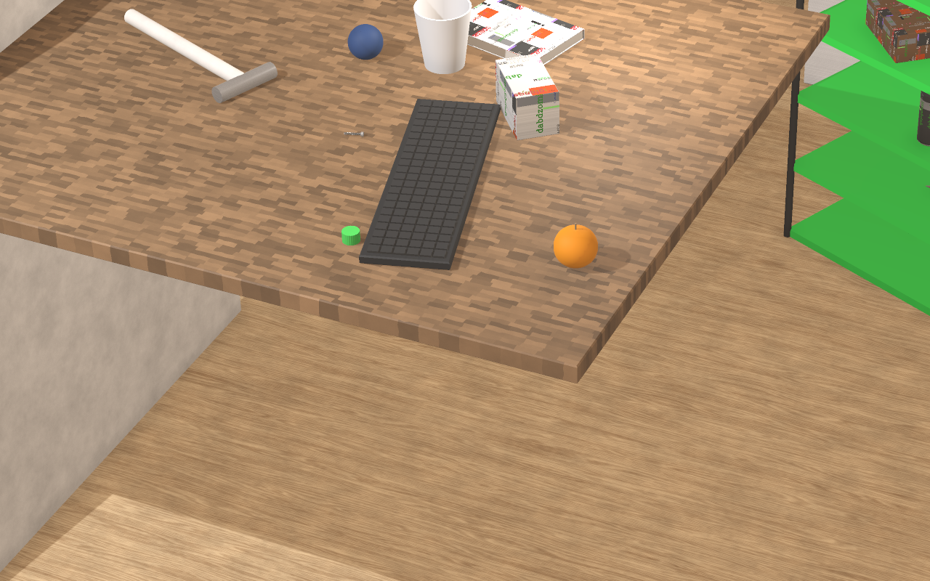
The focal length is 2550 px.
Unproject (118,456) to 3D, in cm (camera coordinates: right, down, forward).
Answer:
(-64.6, 30.9, 473.9)

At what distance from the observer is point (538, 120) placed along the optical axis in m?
3.831

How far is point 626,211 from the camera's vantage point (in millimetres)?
3676

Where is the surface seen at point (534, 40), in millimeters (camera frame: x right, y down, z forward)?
(110, -399, 4052)

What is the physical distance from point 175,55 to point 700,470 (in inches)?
50.36

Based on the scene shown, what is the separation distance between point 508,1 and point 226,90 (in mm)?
516

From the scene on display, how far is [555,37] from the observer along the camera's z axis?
4.058m

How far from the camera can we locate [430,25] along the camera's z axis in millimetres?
3950

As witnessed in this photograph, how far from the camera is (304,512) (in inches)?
180.83

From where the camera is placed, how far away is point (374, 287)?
3.536 m

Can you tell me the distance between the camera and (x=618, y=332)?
501.4cm

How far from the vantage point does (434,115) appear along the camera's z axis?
152.63 inches

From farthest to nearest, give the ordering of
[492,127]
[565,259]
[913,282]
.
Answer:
[913,282] > [492,127] > [565,259]

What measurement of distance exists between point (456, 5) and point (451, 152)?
0.334m

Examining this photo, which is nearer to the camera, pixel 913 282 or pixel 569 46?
pixel 569 46

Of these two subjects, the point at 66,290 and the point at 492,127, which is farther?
the point at 66,290

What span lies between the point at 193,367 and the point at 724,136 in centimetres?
150.2
